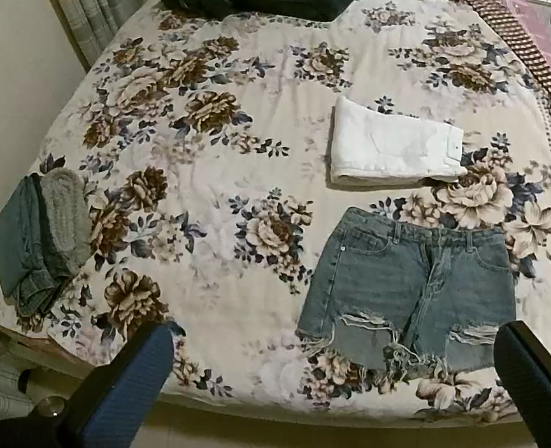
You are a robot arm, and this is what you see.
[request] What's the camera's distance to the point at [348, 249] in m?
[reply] Roughly 0.884 meters.
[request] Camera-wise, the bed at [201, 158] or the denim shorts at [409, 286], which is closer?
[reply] The denim shorts is closer to the camera.
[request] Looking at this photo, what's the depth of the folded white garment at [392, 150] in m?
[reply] 0.956 meters, roughly.
